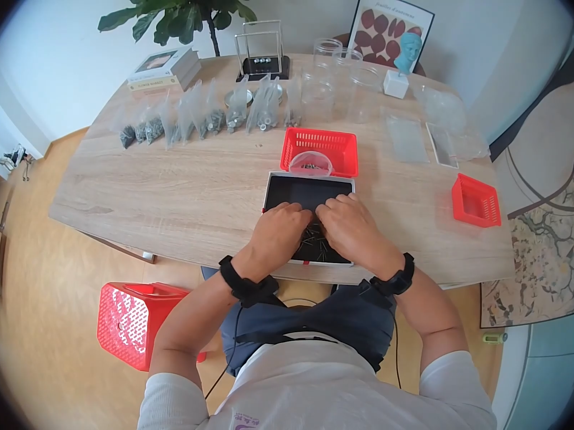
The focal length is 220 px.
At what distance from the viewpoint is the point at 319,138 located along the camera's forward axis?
479 millimetres

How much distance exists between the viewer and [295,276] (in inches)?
15.65

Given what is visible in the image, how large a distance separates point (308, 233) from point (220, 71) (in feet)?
2.194

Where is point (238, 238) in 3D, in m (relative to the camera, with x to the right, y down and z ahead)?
(-0.097, 0.048, 0.433)

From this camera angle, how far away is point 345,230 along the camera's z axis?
32.6 cm

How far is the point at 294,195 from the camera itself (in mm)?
454

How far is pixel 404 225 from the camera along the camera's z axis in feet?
1.399

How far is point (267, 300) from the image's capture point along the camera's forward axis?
521mm

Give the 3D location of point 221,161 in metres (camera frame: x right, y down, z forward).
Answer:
(-0.158, -0.127, 0.503)

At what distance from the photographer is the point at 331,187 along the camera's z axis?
0.447 meters

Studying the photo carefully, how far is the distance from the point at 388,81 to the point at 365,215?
489mm

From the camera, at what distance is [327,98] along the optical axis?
0.525m

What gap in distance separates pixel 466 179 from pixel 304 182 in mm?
402

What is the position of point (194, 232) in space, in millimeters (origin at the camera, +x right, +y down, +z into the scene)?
(-196, 38, 439)

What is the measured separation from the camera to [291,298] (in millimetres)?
1043

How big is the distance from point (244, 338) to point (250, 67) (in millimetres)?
836

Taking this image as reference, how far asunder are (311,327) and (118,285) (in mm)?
780

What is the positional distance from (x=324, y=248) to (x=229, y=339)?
35.9 cm
